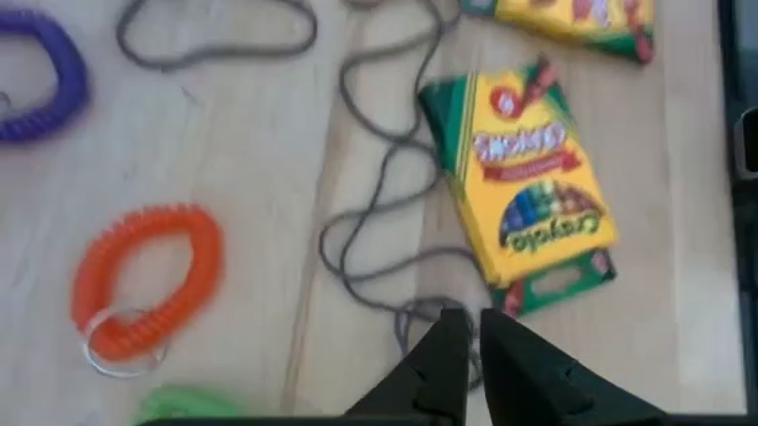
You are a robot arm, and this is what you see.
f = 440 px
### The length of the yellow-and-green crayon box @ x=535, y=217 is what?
It's about 4.4 inches long.

